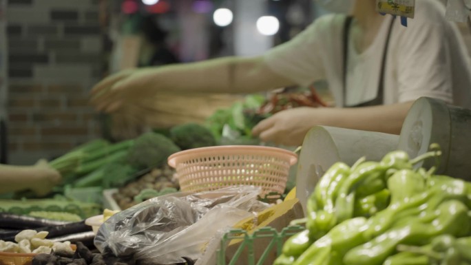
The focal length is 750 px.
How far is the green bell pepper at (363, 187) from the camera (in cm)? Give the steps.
Opposite edges: (384, 164), (337, 222)
Real size: about 17.5 cm
Size in the image = sqrt((384 - 337)^2 + (222 - 164)^2) = 75 px
Depth = focal length * real size / size in the image = 750 * 17.5 / 75 = 175.0 cm
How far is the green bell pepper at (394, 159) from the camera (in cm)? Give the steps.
Opposite edges: (381, 163), (411, 163)
Real size: about 7.2 cm
Size in the image = 411 - 381 = 30 px
Depth = focal length * real size / size in the image = 750 * 7.2 / 30 = 180.0 cm
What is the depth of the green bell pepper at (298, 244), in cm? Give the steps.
Opposite edges: (282, 253), (309, 233)
Real size: about 7.9 cm
Size in the image = sqrt((309 - 282)^2 + (253 - 233)^2) = 34 px
Depth = focal length * real size / size in the image = 750 * 7.9 / 34 = 174.3 cm
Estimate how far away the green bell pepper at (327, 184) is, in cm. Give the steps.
Opposite edges: (340, 162), (317, 209)
Real size: about 12.9 cm
Size in the image = sqrt((340 - 317)^2 + (209 - 162)^2) = 52 px
Depth = focal length * real size / size in the image = 750 * 12.9 / 52 = 186.1 cm
